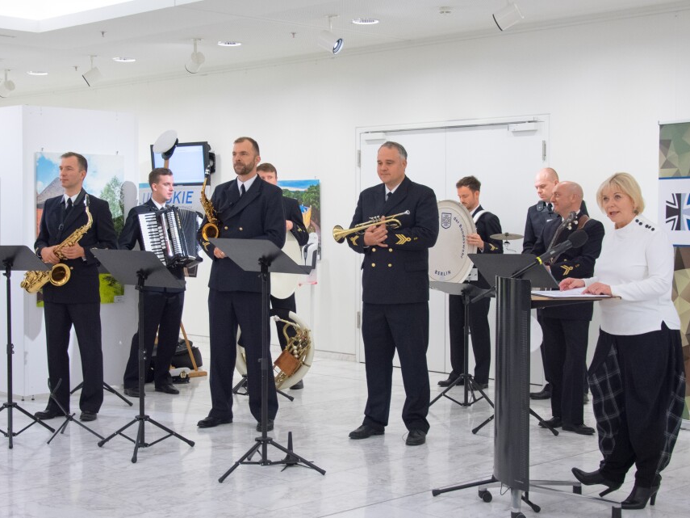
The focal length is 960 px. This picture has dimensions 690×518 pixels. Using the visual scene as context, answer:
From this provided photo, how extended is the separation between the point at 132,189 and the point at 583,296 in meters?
4.85

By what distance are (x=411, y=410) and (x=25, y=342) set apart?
10.8 feet

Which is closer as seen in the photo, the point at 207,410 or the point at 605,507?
the point at 605,507

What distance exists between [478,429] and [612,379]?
1.92 m

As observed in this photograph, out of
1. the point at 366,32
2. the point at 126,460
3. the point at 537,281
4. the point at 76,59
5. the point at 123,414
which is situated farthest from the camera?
the point at 76,59

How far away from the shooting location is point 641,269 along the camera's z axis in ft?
15.2

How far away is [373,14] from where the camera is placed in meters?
8.19

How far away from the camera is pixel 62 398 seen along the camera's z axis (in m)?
6.89

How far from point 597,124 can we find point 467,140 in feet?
4.36

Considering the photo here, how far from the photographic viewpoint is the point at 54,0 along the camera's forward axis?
8900mm

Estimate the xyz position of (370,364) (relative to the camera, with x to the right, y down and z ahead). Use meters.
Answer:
(0.16, 0.69, 6.28)

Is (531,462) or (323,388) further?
(323,388)

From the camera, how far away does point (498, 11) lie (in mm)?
7549

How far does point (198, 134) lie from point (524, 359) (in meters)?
7.85

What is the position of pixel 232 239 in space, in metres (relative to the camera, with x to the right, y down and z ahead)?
(-0.60, -0.10, 5.14)

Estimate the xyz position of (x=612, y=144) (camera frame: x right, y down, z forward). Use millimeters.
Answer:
(2241, -959, 8102)

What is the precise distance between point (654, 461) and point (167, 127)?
8.51 m

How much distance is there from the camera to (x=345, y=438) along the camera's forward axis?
21.0 ft

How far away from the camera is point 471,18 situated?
8.35 meters

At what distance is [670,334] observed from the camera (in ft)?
15.3

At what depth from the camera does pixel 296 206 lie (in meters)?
7.94

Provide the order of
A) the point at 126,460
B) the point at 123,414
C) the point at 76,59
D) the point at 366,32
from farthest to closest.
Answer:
the point at 76,59 → the point at 366,32 → the point at 123,414 → the point at 126,460

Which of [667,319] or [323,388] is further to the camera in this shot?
[323,388]
